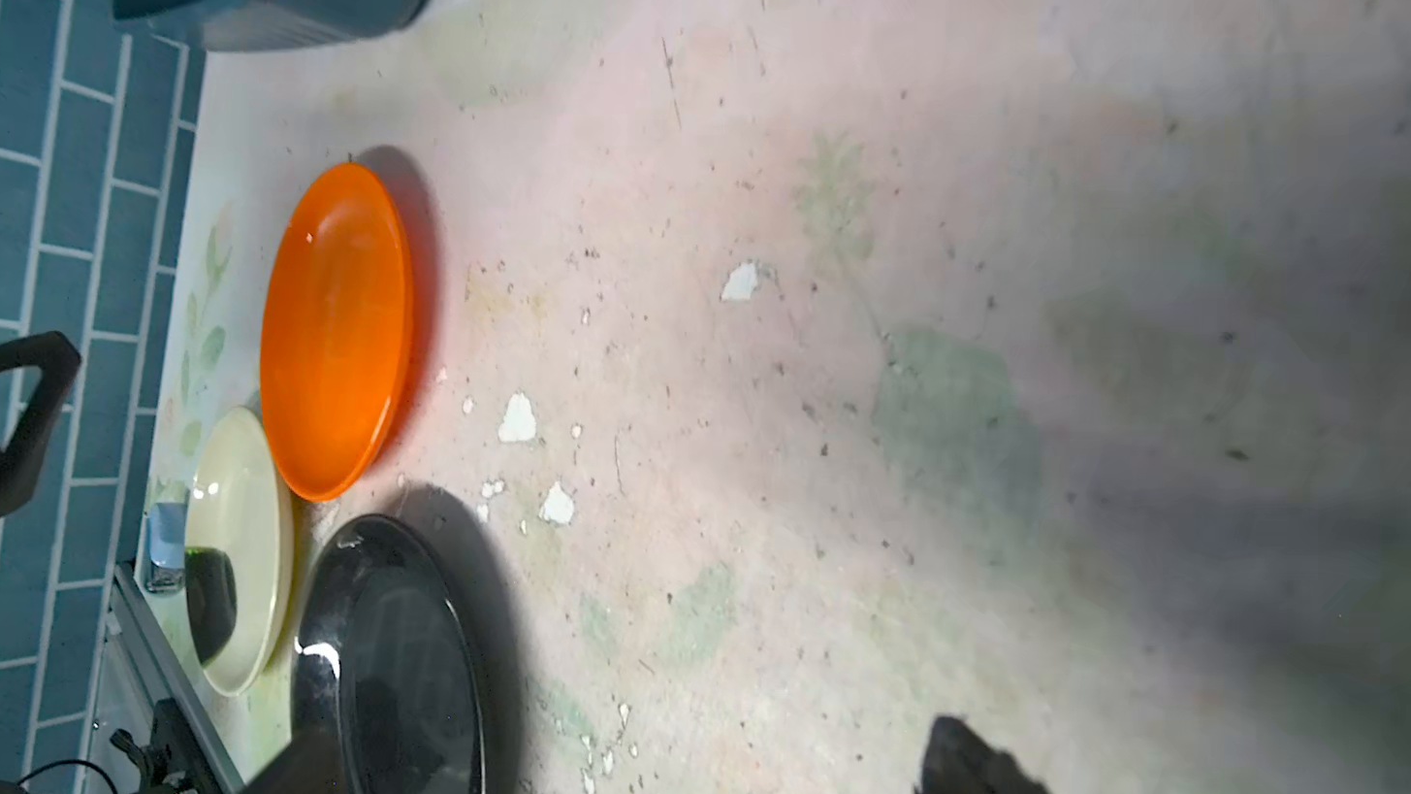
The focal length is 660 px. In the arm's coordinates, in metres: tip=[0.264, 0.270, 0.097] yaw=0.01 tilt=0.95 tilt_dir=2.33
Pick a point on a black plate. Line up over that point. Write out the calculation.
Black plate: at (408, 720)
Where the gripper would land: (854, 660)
Error right in the image ≈ -0.187 m
Error up in the image ≈ -0.047 m
Image right, in the arm's axes = (cos(yaw), sin(yaw)) = (cos(0.01), sin(0.01)) = (1.000, 0.010)
Image up, in the arm's axes = (-sin(yaw), cos(yaw)) = (-0.010, 1.000)
Move = error right × image right + error up × image up = -0.187 × (1.000, 0.010) + (-0.047) × (-0.010, 1.000) = (-0.187, -0.049) m
Target = tip + move = (0.264, 0.270) + (-0.187, -0.049) = (0.077, 0.221) m
Length of the move = √((-0.187)² + (-0.049)²) = 0.193 m
Lined up to begin with (within 0.02 m)? 0.193 ≥ 0.02, so no
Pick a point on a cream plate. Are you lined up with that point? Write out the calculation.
Cream plate: at (243, 550)
Where the gripper would land: (854, 660)
Error right in the image ≈ -0.381 m
Error up in the image ≈ 0.008 m
Image right, in the arm's axes = (cos(yaw), sin(yaw)) = (cos(0.01), sin(0.01)) = (1.000, 0.010)
Image up, in the arm's axes = (-sin(yaw), cos(yaw)) = (-0.010, 1.000)
Move = error right × image right + error up × image up = -0.381 × (1.000, 0.010) + 0.008 × (-0.010, 1.000) = (-0.381, 0.004) m
Target = tip + move = (0.264, 0.270) + (-0.381, 0.004) = (-0.117, 0.274) m
Length of the move = √((-0.381)² + 0.004²) = 0.381 m
Lined up (within 0.02 m)? 0.381 ≥ 0.02, so no
